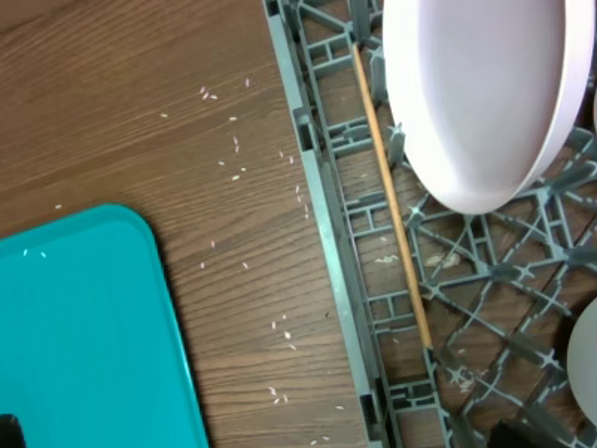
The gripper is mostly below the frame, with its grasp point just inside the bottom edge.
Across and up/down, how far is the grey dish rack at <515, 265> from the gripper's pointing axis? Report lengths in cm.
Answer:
Move 19.2 centimetres right and 7.7 centimetres down.
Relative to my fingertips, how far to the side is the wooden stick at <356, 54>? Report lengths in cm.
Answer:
7.8 centimetres right.
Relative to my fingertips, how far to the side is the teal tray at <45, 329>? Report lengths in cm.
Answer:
21.2 centimetres left.
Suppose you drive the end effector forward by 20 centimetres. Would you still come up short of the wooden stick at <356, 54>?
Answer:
yes
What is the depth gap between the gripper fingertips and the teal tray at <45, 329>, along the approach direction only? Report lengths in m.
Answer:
Looks like 0.338 metres.
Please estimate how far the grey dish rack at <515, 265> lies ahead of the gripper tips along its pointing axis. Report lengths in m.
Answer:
About 0.255 metres.
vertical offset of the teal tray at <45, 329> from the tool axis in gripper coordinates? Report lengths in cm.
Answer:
The gripper should go 18.6 centimetres down.
